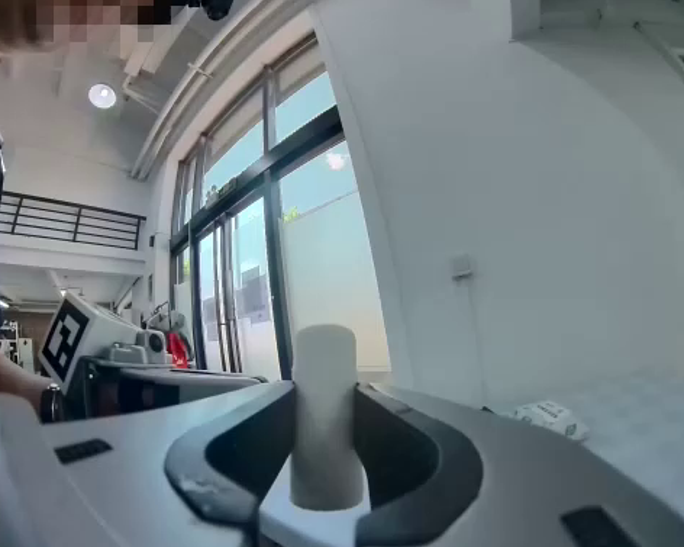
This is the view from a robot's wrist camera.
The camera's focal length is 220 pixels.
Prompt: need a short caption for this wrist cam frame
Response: Gripper holding an object near tall windows

Prompt: How far is point <506, 248> from me, looking through this camera?
Response: about 762 millimetres

Prompt: Could you work out the distance between point <455, 134> and point <503, 119>?
Response: about 241 millimetres

Prompt: Give an estimate of the distance between the cylinder at pixel <326, 402> and point <177, 269>.
Response: about 3894 millimetres

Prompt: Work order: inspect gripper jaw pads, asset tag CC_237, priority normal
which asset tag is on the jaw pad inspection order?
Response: The asset tag is CC_237.

Prompt: closest to cam between the cylinder at pixel <326, 402> and point <177, 269>?
Response: the cylinder at pixel <326, 402>

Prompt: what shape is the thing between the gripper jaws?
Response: Upright cylinder with rounded top

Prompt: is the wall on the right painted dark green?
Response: No, the wall on the right is white.

